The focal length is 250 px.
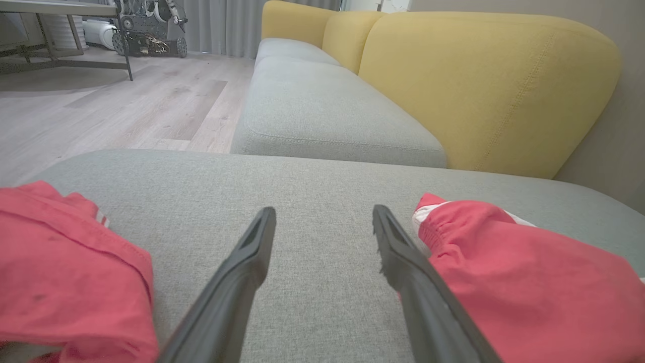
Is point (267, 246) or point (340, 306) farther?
point (340, 306)

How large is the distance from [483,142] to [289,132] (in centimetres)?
49.2

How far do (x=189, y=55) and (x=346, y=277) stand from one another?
136.10 inches

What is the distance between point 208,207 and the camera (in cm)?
25.9

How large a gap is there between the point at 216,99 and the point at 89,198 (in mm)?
1648

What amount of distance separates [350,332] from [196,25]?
3.828m

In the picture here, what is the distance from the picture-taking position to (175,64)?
2.370m

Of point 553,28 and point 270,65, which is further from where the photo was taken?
point 270,65

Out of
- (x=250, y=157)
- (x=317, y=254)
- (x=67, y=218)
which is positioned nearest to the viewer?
(x=67, y=218)

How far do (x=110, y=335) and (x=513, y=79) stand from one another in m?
0.765

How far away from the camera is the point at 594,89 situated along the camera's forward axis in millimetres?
533

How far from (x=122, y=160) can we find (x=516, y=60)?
78.9 centimetres

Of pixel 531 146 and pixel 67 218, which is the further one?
pixel 531 146

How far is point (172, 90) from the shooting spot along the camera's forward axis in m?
1.703

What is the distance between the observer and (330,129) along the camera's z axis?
1.931 feet

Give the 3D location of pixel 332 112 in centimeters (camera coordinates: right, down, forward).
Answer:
(2.5, -21.1, 64.6)

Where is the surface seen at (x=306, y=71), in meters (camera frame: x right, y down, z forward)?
(-0.069, -0.510, 1.035)

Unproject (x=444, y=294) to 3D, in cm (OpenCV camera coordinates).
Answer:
(3.3, 2.8, 6.6)

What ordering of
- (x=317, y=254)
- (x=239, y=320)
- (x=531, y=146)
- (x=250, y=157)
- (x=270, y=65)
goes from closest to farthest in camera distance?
(x=239, y=320), (x=317, y=254), (x=250, y=157), (x=531, y=146), (x=270, y=65)

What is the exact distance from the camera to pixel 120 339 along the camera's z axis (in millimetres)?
116

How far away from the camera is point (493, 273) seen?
152mm

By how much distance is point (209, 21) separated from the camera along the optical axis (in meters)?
2.937

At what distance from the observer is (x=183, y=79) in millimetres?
1957
